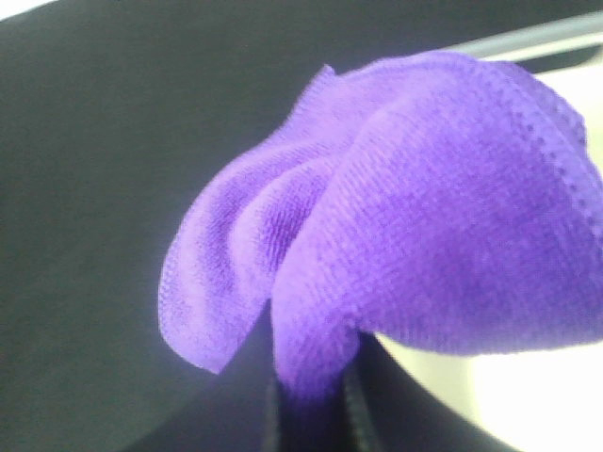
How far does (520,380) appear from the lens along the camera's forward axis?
14.30 inches

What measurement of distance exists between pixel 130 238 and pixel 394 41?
1.262 feet

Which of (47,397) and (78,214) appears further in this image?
(78,214)

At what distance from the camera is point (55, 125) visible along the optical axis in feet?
2.297

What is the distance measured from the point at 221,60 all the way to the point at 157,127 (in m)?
0.124

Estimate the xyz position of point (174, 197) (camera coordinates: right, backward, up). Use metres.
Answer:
(-0.153, -0.569, 0.015)

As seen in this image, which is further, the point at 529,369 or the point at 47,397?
the point at 47,397

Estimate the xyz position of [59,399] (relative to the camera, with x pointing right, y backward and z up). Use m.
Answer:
(-0.256, -0.504, -0.201)

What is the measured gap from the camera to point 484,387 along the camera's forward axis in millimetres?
369

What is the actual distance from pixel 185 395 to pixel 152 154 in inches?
12.03

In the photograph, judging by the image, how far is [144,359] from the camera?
1.607ft

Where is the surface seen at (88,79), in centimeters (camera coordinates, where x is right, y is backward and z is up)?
(-32.1, -71.5, 19.6)

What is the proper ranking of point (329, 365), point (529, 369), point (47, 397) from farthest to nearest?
1. point (47, 397)
2. point (529, 369)
3. point (329, 365)

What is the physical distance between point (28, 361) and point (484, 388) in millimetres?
483

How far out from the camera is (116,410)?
47.7cm

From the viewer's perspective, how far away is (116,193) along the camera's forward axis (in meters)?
0.607

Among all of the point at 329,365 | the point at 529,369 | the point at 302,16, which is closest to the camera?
the point at 329,365

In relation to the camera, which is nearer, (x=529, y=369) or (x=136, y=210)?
(x=529, y=369)

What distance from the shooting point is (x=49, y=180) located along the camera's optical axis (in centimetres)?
65.7

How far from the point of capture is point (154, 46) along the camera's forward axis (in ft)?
2.269

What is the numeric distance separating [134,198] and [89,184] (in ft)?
0.273

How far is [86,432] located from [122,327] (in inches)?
4.16

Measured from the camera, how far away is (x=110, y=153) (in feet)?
2.107
